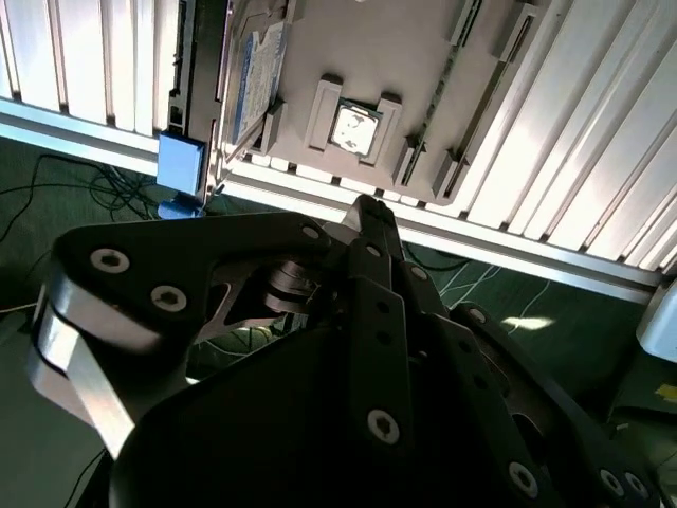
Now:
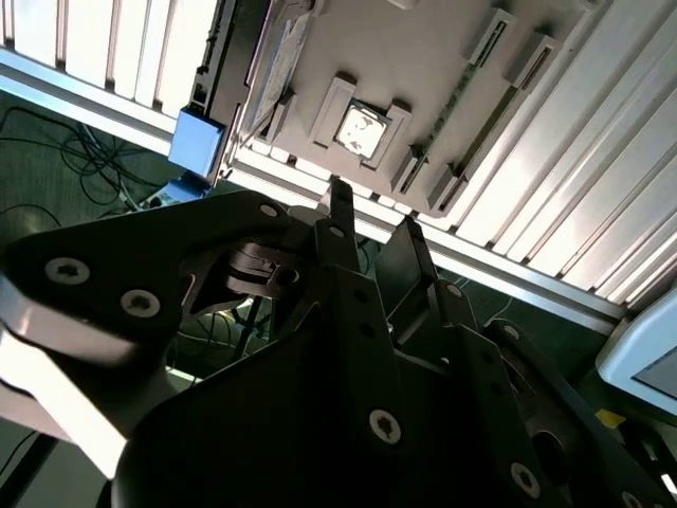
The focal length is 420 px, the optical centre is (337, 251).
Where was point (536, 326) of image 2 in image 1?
[580, 304]
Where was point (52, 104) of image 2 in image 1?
[64, 147]
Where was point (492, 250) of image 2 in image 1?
[507, 231]
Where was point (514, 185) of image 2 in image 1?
[520, 162]
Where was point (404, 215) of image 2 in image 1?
[412, 207]
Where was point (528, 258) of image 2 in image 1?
[547, 235]
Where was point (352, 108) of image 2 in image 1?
[342, 108]
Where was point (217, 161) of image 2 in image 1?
[203, 178]
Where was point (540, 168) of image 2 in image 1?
[544, 141]
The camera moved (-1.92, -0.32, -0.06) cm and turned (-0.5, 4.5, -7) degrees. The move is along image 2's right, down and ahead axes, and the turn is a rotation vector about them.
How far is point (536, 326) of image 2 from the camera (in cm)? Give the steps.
In image 1: (580, 304)
Lens distortion: small
Corrected for the turn = (580, 304) rotated by (0.5, -4.5, 7) degrees = (530, 324)
Shift in x = 530 - 536 = -6 px, too small to triangulate
Depth ~ 150.3 cm
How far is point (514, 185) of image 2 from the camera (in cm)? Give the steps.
In image 1: (520, 162)
Lens distortion: small
Corrected for the turn = (520, 162) rotated by (0.5, -4.5, 7) degrees = (492, 181)
Shift in x = 492 - 514 = -22 px
Pixels from centre = 492 - 337 = 155 px
Depth = (focal length * move right - pixels from centre * move ahead) / shift = (420 * (-1.92) - 155 * (-0.06)) / (-22) = (-806.4 - (-9.3)) / (-22) = -797.1 / (-22) = 36.2 cm
